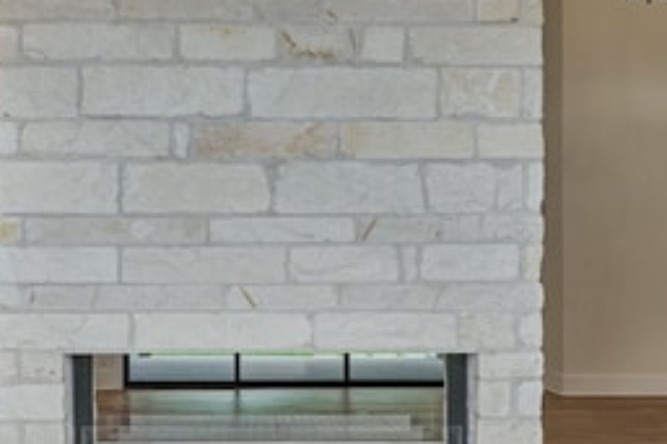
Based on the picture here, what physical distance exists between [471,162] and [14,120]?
5.07ft

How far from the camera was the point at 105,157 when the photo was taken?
9.91ft

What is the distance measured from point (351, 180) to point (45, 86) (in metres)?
1.08

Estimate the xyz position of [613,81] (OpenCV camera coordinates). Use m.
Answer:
(2.75, -1.36, 9.27)

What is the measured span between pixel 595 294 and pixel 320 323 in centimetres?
660

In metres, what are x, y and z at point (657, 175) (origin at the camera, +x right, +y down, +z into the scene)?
(3.20, -0.44, 9.24)

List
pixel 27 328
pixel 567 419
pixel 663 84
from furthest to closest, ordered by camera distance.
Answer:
pixel 663 84
pixel 567 419
pixel 27 328

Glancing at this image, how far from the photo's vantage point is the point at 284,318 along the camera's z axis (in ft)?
9.91

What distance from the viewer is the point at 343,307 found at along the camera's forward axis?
304 cm

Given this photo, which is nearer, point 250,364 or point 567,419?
point 250,364

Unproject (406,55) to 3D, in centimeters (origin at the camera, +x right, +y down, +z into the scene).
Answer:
(24, -55, 312)

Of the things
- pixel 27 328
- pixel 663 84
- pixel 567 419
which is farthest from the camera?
pixel 663 84

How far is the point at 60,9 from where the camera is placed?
3.06m

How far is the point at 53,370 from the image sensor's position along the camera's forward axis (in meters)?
2.97

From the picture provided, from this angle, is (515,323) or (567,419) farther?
(567,419)

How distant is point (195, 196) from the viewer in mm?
3030

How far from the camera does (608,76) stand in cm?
927

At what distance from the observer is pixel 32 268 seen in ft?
9.75

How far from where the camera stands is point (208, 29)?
3079 mm

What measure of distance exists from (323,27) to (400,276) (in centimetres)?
88

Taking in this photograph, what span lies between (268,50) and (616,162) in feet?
22.4

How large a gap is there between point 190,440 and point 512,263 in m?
1.28

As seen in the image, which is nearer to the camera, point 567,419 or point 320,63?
point 320,63
